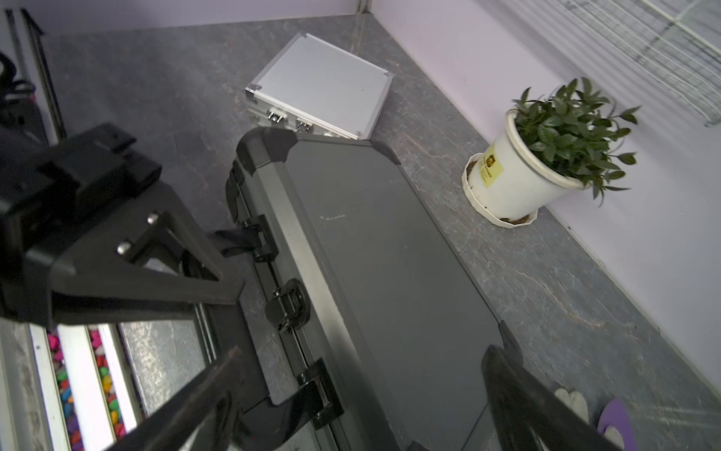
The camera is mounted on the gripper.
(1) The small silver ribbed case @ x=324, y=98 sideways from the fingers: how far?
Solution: Left by 6.9 centimetres.
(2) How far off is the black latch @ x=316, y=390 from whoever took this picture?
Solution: 17.4 centimetres.
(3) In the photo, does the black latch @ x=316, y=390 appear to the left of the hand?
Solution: Yes.
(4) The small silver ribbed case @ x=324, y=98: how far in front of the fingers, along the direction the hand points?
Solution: 40.7 centimetres.
